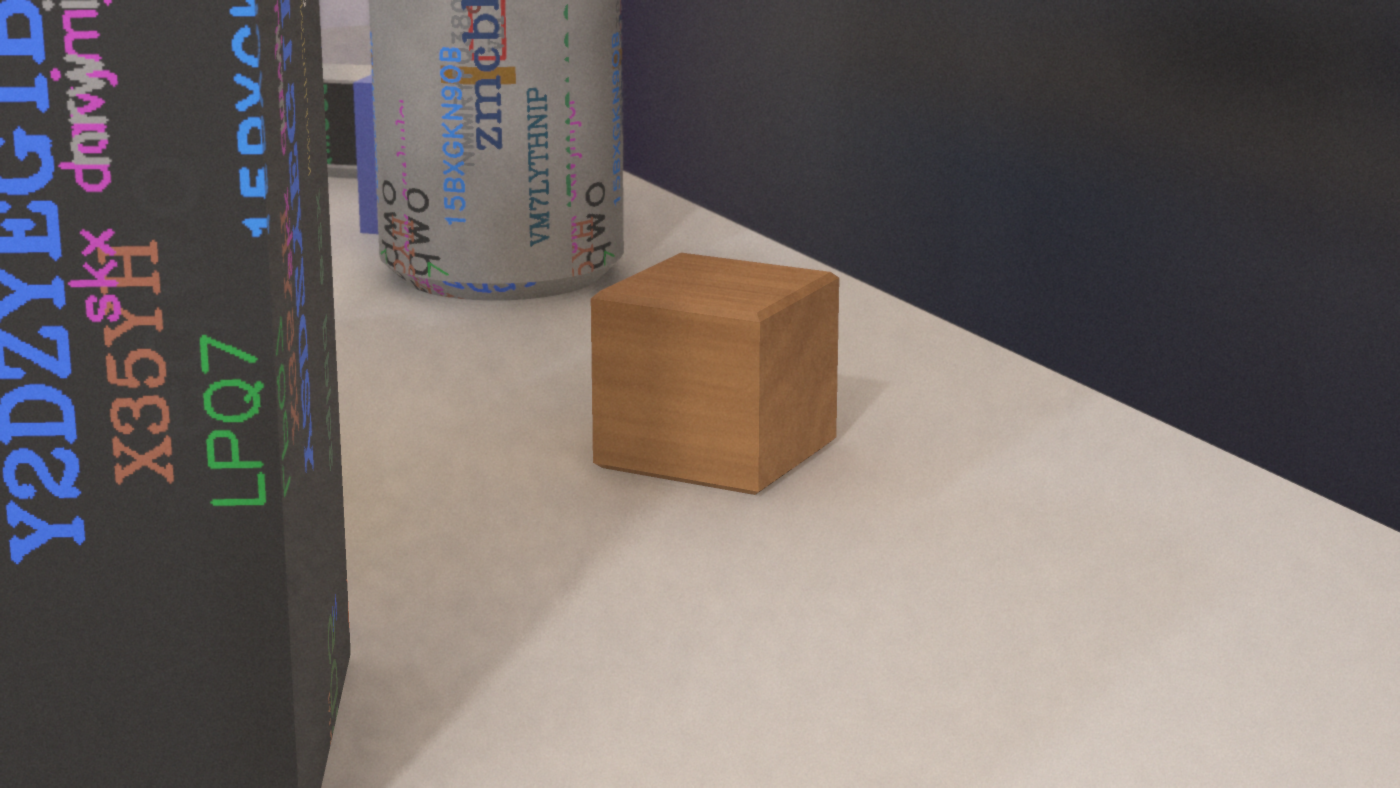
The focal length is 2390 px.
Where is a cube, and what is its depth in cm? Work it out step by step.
Location: (714, 371)
Edge pixels: (592, 371), (837, 376)
Size in the image = √((837 − 592)² + (376 − 371)²) = 245 px
Real size ≈ 5.1 cm
Distance from the camera = focal length × real size / size in the image = 2390 × 5.1 / 245 = 49.8 cm
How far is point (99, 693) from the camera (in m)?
0.312
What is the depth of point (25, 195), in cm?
29.1
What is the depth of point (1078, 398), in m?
0.521
